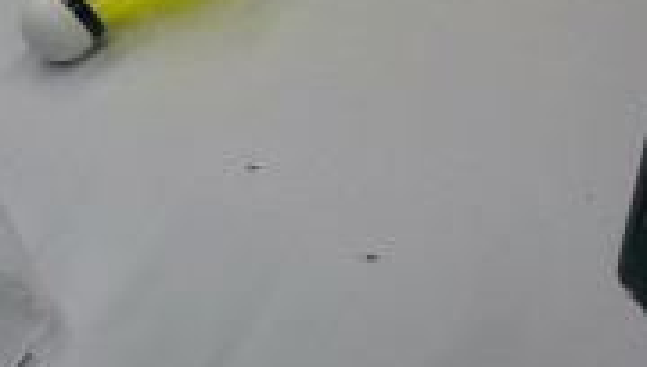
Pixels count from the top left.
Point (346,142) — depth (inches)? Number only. 9.1
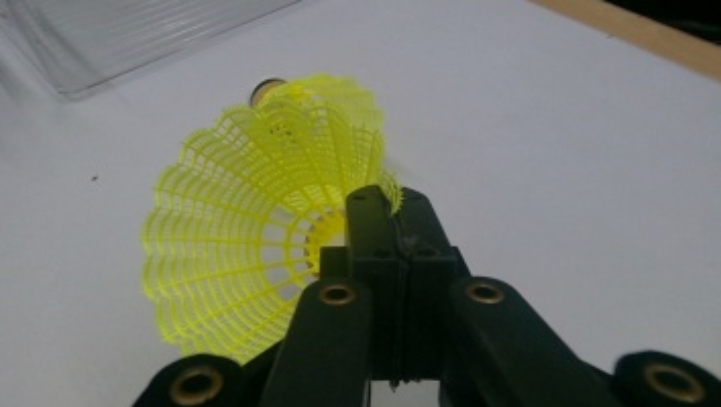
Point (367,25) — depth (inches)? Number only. 12.6
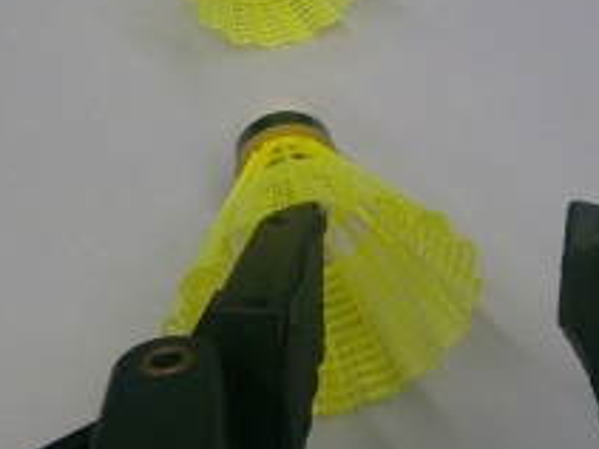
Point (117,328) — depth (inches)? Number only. 6.2
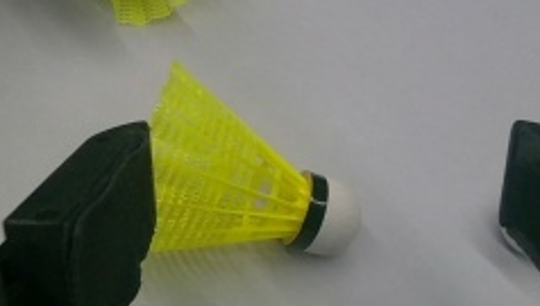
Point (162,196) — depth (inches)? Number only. 5.1
